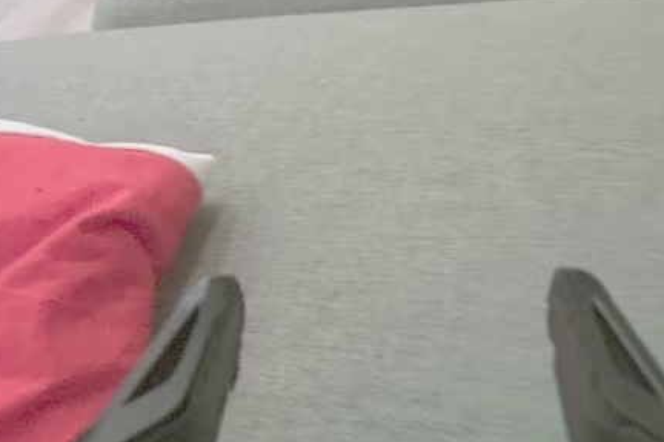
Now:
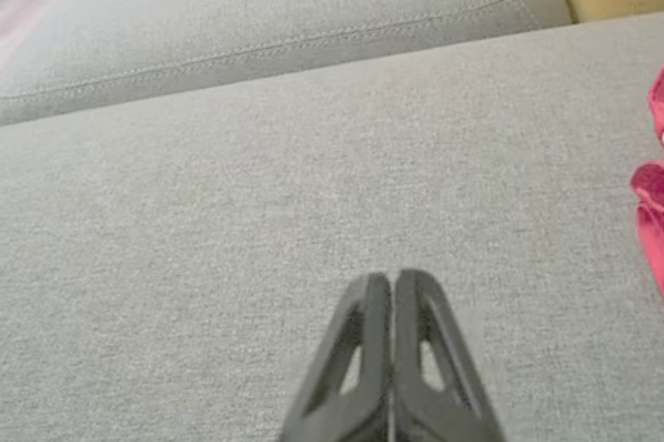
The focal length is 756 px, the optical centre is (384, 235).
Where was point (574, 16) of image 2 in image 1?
out of view
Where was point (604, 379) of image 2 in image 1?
out of view
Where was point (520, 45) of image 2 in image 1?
out of view
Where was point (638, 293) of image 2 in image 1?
out of view
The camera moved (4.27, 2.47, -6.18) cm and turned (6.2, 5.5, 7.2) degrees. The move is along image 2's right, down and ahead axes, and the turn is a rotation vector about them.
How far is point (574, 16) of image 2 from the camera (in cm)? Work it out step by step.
Match in image 1: out of view, so can't triangulate
Estimated depth ≈ 69.8 cm
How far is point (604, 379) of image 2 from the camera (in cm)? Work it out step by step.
Match in image 1: out of view, so can't triangulate
Estimated depth ≈ 23.9 cm
